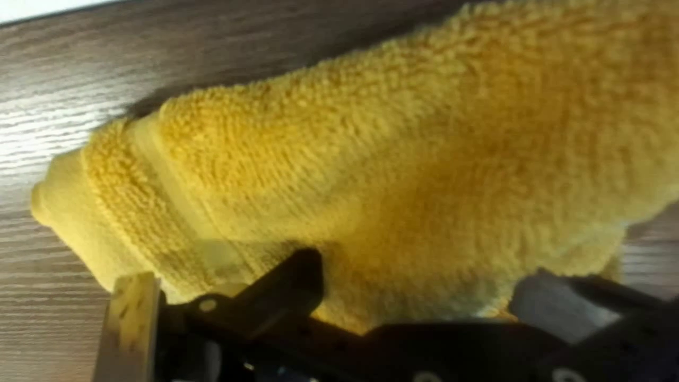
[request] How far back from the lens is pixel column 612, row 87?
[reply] 3.9 inches
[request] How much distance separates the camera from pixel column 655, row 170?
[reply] 4.0 inches
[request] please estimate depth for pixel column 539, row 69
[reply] 3.9 inches
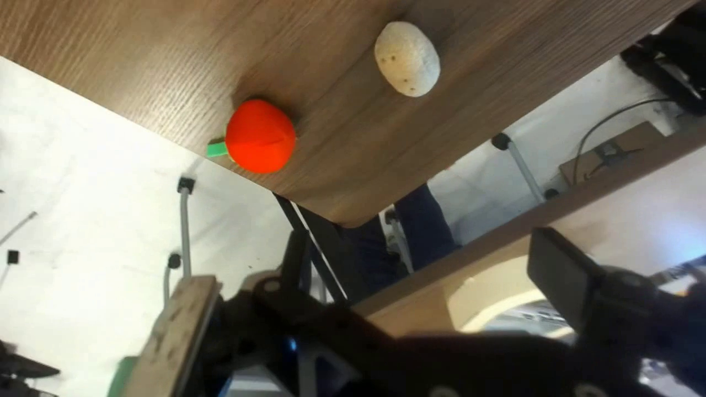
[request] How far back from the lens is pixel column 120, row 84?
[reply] 11.0 inches
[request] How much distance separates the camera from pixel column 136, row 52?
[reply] 10.4 inches
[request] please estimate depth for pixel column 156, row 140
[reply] 44.9 inches
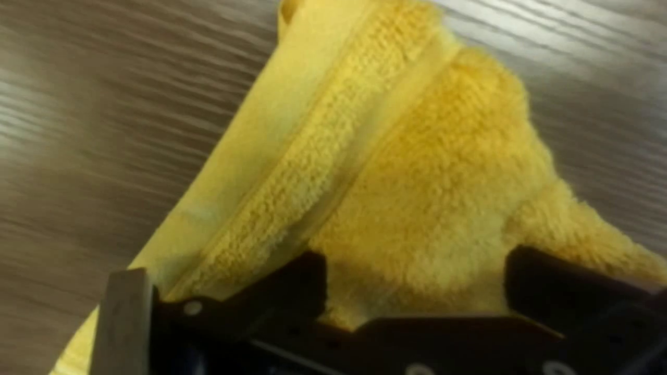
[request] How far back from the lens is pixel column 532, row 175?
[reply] 5.0 inches
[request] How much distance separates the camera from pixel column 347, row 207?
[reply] 5.2 inches
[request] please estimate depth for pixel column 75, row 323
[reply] 5.4 inches
